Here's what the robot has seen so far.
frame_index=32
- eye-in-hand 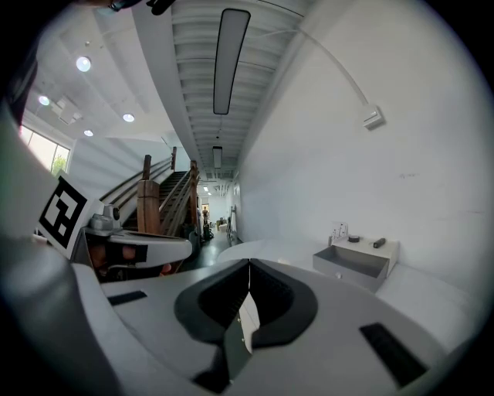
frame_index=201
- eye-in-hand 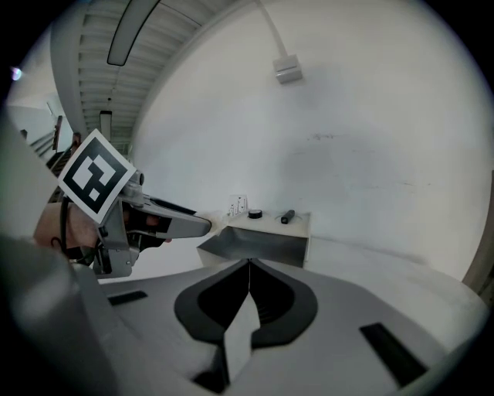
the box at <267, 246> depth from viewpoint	0.30 m
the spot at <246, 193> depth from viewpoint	0.46 m
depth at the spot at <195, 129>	0.56 m
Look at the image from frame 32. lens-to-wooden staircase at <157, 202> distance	0.92 m
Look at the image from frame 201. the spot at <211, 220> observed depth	0.17 m
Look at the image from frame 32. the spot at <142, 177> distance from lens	2.33 m
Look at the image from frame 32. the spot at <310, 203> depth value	0.72 m
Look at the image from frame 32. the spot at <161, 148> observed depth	3.14 m
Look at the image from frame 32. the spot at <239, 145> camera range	2.68 m
